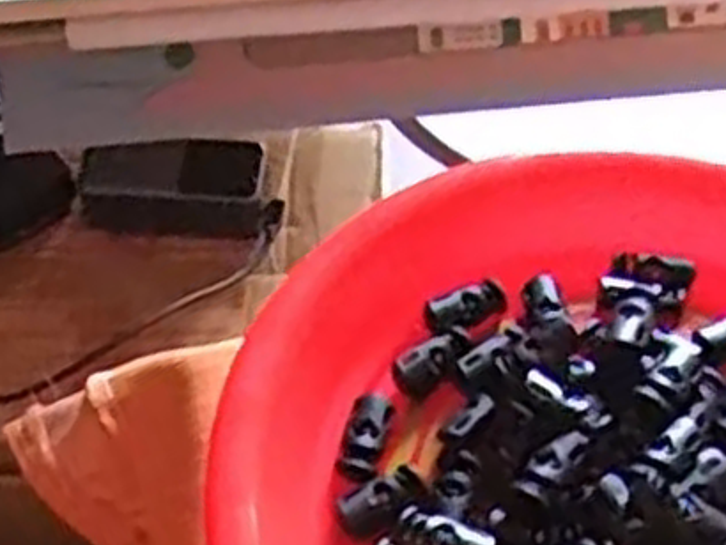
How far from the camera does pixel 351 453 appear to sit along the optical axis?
0.382 meters

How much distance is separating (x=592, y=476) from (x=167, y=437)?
0.149m

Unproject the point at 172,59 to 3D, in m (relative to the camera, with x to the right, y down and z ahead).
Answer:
(-0.101, -0.114, 0.649)

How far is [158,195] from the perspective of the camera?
86.5 cm

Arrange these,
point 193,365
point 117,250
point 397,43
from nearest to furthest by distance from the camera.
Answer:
point 193,365 → point 397,43 → point 117,250

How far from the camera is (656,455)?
0.369 meters

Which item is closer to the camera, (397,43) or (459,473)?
(459,473)

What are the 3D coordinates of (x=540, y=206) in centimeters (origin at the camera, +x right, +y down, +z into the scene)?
(6.2, -2.3, 43.7)

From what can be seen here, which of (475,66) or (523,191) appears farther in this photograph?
(475,66)

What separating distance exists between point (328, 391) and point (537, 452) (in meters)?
0.067

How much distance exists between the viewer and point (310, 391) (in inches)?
15.32

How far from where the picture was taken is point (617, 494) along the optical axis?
359 millimetres

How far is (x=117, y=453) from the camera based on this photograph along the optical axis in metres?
0.444

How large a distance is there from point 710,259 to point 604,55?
0.274 m

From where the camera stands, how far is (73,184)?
0.865 m

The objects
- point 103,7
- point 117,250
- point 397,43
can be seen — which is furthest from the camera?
point 117,250

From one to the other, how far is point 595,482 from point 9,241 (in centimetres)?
59.1

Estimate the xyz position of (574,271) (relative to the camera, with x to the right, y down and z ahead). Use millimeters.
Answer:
(72, -1, 432)

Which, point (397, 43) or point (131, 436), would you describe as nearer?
point (131, 436)

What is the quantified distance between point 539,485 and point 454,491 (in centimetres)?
2.5

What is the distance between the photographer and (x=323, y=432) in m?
0.385

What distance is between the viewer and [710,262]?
432 millimetres

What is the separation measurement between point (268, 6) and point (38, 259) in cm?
37.2
